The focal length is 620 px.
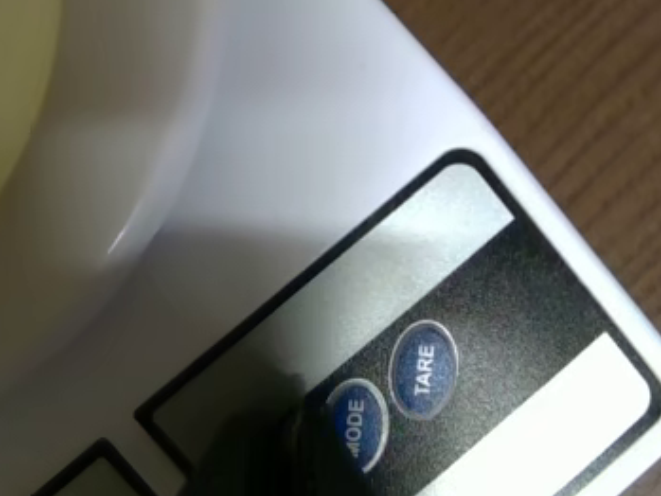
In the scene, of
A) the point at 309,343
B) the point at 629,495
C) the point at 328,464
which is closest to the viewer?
the point at 328,464

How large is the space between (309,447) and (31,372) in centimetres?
4.4

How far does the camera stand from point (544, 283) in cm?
10.1

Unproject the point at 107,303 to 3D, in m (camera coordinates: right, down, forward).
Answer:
(-0.034, 0.008, 0.091)

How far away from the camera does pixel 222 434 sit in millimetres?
83

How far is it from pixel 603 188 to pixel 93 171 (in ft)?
0.309

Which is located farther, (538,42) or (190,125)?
(538,42)

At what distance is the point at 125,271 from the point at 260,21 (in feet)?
0.148

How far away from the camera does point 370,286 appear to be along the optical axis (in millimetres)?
98

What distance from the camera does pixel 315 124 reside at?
0.319ft

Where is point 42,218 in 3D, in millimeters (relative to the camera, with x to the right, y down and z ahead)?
(-40, -4, 81)

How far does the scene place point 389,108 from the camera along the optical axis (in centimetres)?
9.9

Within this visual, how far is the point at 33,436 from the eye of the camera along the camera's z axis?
0.298 ft

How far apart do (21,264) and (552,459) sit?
0.087 meters

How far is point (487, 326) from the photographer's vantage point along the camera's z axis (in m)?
0.100

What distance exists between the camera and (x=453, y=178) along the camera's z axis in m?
0.099

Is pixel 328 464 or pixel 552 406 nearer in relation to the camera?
pixel 328 464
